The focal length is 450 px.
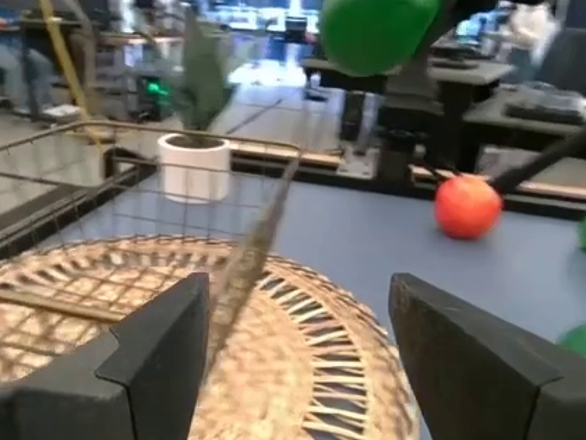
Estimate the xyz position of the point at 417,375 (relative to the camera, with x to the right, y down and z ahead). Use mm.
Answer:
(25, 31, 93)

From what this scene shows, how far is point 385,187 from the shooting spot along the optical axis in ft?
2.264

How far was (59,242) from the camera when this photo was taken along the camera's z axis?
0.452m

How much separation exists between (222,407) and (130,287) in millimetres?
161

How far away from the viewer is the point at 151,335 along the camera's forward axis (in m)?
0.072

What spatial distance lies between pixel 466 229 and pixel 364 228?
11.6 cm

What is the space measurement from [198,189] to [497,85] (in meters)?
0.969

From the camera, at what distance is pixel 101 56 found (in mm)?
4172

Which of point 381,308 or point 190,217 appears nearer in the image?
point 381,308

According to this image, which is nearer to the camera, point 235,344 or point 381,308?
point 235,344

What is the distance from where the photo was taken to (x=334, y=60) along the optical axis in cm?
29.6

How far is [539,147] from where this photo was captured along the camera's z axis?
0.996 meters

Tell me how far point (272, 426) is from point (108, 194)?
421 millimetres

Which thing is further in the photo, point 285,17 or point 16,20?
point 285,17

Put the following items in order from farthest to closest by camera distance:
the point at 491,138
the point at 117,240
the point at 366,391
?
the point at 491,138, the point at 117,240, the point at 366,391

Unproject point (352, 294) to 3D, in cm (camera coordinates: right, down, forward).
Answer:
(5.4, 6.8, 42.4)

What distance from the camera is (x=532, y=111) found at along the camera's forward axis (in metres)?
1.011

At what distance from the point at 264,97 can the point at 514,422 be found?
4974 mm

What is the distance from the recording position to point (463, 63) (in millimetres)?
1191

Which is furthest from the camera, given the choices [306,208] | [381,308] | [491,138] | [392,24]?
[491,138]

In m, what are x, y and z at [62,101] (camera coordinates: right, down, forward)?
(-2.196, -1.127, 4.118)

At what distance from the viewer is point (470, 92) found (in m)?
1.054

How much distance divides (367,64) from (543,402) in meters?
0.260
